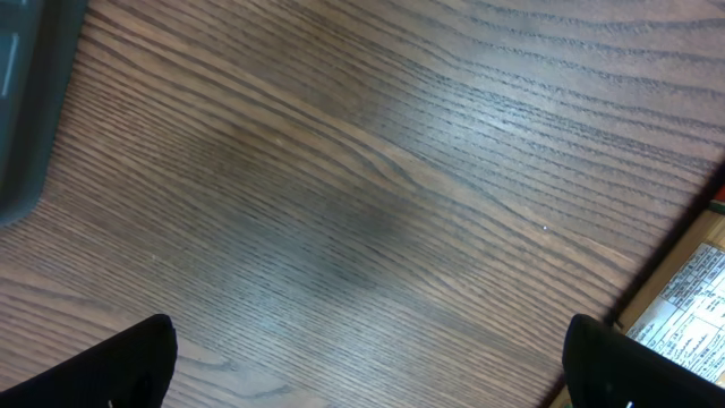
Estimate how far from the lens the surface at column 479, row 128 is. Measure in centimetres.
18.6 cm
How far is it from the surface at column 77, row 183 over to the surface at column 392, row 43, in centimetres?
18.5 cm
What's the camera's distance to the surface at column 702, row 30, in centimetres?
17.1 cm
